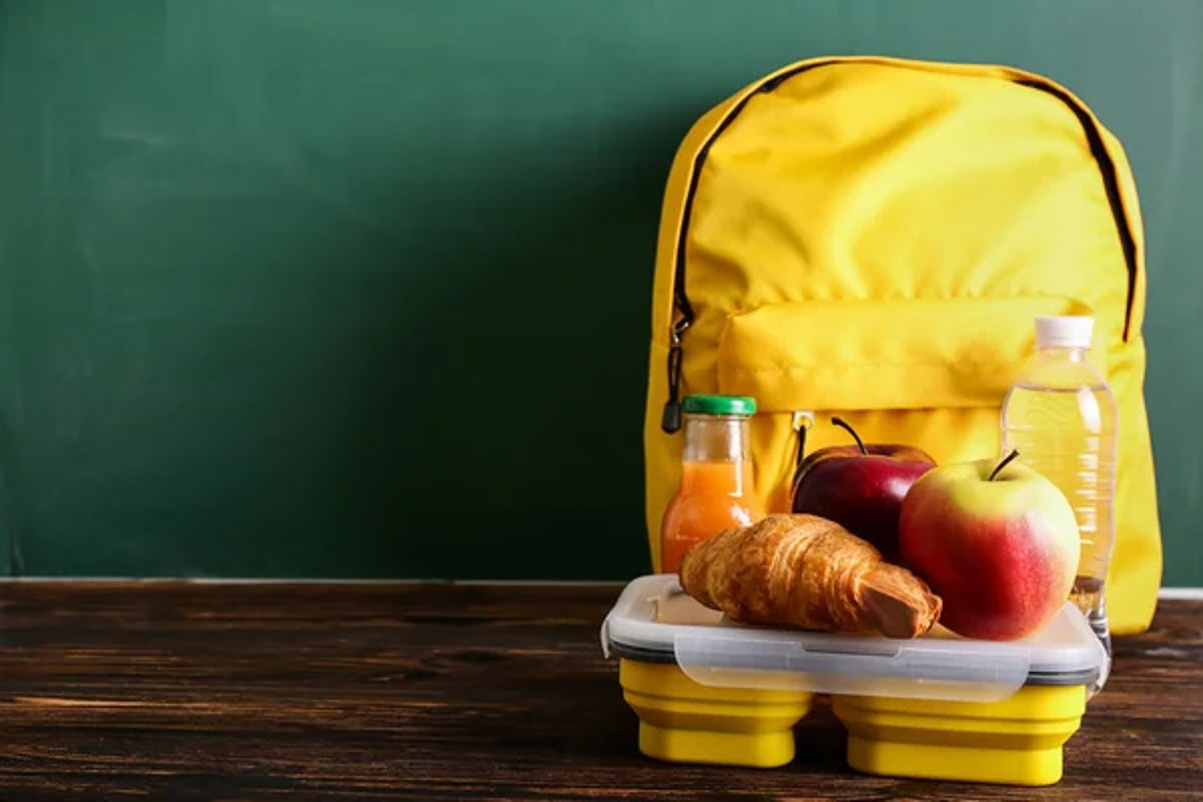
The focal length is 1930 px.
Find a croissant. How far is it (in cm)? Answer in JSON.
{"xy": [807, 580], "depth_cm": 82.0}
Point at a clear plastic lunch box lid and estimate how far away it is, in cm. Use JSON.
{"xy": [843, 654], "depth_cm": 82.9}
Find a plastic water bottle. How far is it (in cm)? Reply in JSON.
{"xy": [1073, 446], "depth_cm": 111.8}
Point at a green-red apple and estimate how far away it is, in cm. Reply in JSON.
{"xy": [991, 546], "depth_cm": 82.7}
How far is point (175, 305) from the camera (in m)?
1.313
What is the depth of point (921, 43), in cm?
126.5
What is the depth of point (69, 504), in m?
1.332
